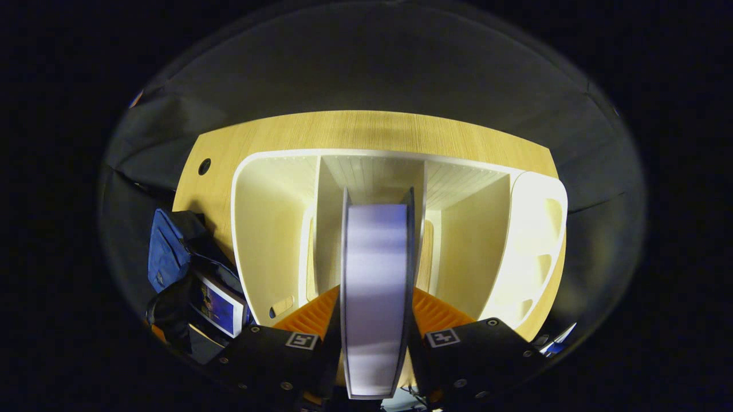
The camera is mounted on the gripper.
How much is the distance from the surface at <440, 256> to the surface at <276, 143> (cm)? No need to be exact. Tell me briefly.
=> It's about 41 cm.
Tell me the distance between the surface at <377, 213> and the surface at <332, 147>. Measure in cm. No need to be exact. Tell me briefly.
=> 26 cm or so.
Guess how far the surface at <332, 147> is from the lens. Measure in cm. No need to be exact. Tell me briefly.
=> Close to 33 cm.
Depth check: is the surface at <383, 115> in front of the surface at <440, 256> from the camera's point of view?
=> No.
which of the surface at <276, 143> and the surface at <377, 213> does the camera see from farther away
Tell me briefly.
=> That would be the surface at <276, 143>.
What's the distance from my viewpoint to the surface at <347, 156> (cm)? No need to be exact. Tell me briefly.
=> Looks like 13 cm.
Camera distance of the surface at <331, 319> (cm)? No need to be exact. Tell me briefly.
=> Roughly 10 cm.
